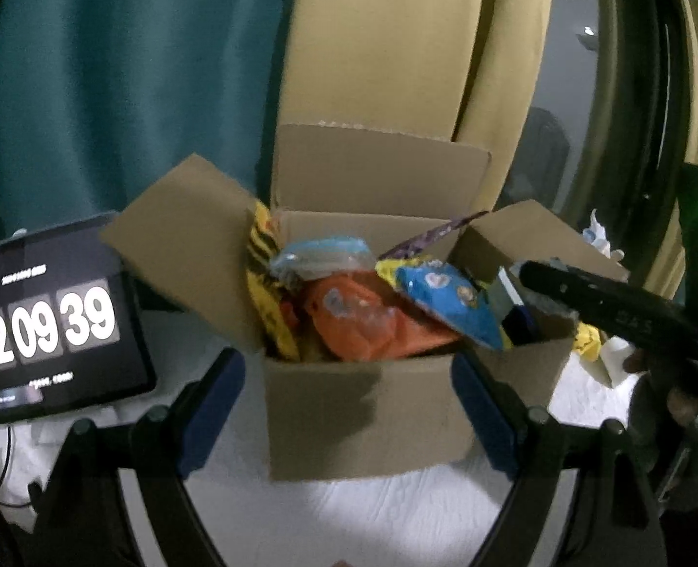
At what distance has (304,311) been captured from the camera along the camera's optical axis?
231 mm

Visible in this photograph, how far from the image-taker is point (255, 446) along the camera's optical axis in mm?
229

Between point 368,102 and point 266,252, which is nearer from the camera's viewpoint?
point 266,252

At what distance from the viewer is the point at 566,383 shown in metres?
0.322

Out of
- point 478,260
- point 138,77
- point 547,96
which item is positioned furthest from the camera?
point 547,96

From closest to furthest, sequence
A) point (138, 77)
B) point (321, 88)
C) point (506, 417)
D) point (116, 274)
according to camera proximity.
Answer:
point (506, 417) → point (138, 77) → point (116, 274) → point (321, 88)

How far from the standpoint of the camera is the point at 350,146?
0.299 meters

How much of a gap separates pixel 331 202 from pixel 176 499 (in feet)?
1.106

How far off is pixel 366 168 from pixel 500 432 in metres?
0.306

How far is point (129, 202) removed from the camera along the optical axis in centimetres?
22.3

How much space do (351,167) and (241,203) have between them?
127 mm

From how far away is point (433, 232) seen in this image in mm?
332

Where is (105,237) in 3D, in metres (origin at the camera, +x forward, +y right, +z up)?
(0.115, -0.125, 0.022)

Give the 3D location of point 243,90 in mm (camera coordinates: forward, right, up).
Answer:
(265, -116, 211)

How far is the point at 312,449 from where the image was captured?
0.178 m

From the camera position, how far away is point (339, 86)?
25.5cm

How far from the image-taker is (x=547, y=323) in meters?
0.254

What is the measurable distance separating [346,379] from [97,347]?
0.765 feet

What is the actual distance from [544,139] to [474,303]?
2.976ft

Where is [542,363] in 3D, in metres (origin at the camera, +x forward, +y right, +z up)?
(0.205, 0.161, -0.068)

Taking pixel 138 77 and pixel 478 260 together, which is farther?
pixel 478 260

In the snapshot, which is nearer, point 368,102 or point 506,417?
point 506,417

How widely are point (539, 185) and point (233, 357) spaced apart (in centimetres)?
109.3
